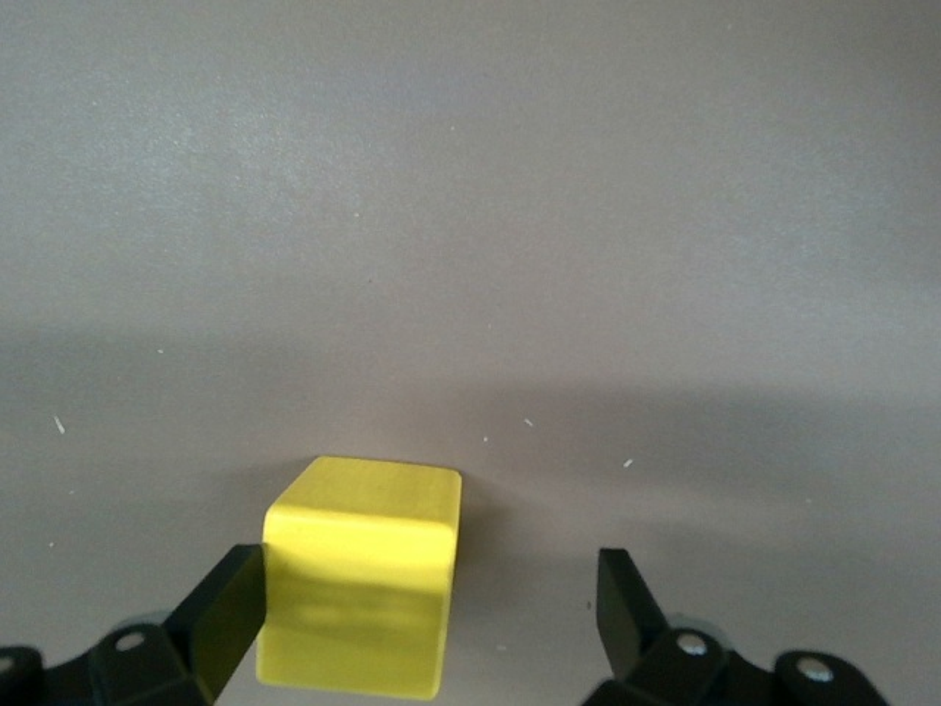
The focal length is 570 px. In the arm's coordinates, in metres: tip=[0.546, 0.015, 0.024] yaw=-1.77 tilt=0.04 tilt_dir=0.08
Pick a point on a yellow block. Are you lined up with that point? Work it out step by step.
Yellow block: at (360, 533)
Going straight down, the gripper lands at: (436, 562)
Error right in the image ≈ -0.017 m
Error up in the image ≈ 0.016 m
Image right, in the arm's axes = (cos(yaw), sin(yaw)) = (cos(-1.77), sin(-1.77)) = (-0.198, -0.980)
Image up, in the arm's axes = (-sin(yaw), cos(yaw)) = (0.980, -0.198)
Move = error right × image right + error up × image up = -0.017 × (-0.198, -0.980) + 0.016 × (0.980, -0.198) = (0.019, 0.013) m
Goal = tip + move = (0.546, 0.015) + (0.019, 0.013) = (0.565, 0.028) m
Length of the move = √(0.019² + 0.013²) = 0.023 m
Lined up (within 0.02 m)? 0.023 ≥ 0.02, so no
